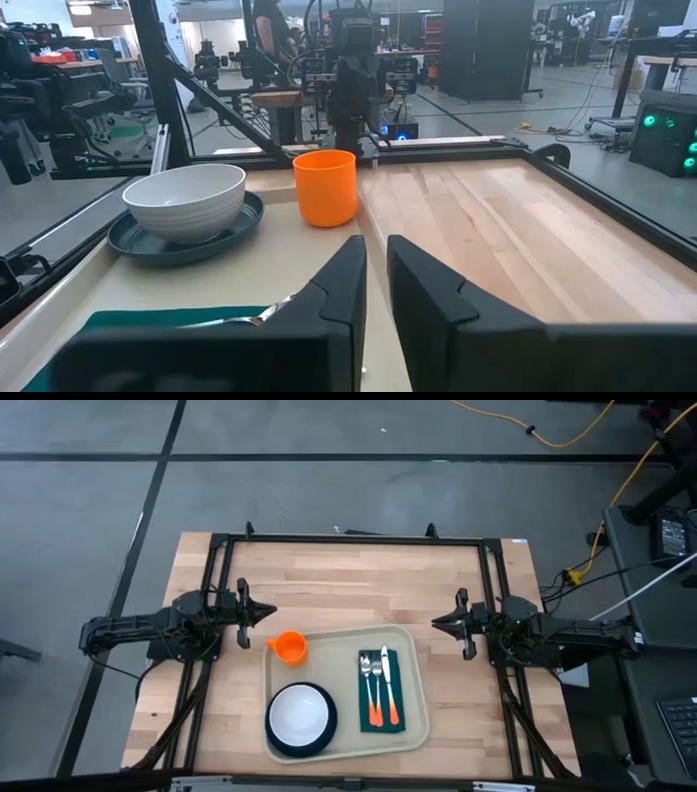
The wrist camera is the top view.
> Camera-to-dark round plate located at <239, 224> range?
488 mm.
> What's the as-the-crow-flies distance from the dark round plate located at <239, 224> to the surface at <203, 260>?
72 mm.
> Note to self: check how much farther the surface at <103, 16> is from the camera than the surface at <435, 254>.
4059 mm.
